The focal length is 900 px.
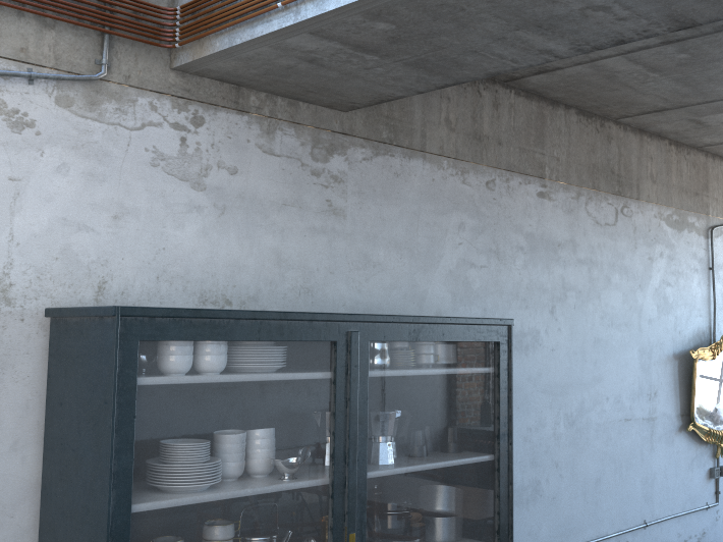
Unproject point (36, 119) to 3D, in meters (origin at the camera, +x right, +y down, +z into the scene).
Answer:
(-1.34, -0.63, 3.82)

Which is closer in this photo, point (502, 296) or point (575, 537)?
point (502, 296)

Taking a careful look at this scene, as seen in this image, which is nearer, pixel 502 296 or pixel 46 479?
pixel 46 479

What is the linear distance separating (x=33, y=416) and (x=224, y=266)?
1108 mm

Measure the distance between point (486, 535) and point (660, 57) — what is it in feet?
9.79

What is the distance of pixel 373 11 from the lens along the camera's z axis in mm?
3414

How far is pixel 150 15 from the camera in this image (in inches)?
163

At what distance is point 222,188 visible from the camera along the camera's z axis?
14.5 ft

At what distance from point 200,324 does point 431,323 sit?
1.33m

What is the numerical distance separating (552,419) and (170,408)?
3371 mm

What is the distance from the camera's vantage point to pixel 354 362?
13.6 feet

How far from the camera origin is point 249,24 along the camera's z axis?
150 inches

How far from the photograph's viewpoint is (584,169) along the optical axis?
659 cm

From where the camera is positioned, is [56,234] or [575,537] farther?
[575,537]

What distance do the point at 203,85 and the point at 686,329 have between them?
4953 mm

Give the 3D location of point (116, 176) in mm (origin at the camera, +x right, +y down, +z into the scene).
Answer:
(-1078, -417, 4053)

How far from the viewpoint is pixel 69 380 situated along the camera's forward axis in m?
3.60

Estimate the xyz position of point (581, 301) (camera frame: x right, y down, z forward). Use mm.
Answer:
(1603, 220, 6492)

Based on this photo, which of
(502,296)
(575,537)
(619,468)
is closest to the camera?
(502,296)

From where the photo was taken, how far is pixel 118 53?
408cm

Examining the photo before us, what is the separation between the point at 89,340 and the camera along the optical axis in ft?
11.5

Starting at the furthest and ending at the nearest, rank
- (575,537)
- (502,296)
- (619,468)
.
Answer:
(619,468) > (575,537) > (502,296)

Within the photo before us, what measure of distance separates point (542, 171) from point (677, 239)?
6.47 ft
